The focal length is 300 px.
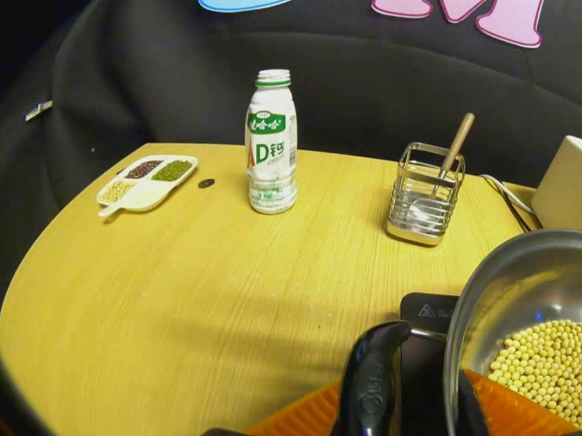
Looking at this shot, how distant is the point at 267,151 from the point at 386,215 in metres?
0.188

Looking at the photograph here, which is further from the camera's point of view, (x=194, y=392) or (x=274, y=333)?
(x=274, y=333)

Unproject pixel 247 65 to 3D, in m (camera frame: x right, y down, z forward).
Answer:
(-0.119, -0.339, 0.524)

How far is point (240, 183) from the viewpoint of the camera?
48.0 centimetres

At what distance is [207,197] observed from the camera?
44.9 centimetres

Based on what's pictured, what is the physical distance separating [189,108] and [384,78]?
41.1 centimetres

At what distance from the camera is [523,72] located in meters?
0.398

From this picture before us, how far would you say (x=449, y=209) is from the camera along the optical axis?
299 millimetres

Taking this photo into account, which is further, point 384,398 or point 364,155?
point 364,155

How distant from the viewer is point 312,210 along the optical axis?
0.406 meters

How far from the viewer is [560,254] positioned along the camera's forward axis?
0.147m

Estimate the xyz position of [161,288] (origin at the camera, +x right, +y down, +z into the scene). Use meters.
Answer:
(-0.150, 0.079, 0.298)

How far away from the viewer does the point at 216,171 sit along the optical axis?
0.522m

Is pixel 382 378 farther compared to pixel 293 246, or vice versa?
pixel 293 246

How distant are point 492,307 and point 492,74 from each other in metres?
0.548

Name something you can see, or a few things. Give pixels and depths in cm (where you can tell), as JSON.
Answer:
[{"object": "divided dish", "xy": [147, 180]}, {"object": "milk bottle", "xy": [272, 140], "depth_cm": 33.4}, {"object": "wire caddy", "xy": [426, 195]}, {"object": "light wooden table", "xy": [186, 310], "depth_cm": 27.3}, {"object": "dark loop handle", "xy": [371, 403], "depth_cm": 8.6}]

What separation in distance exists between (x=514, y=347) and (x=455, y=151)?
0.277m

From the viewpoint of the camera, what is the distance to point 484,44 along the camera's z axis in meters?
0.397
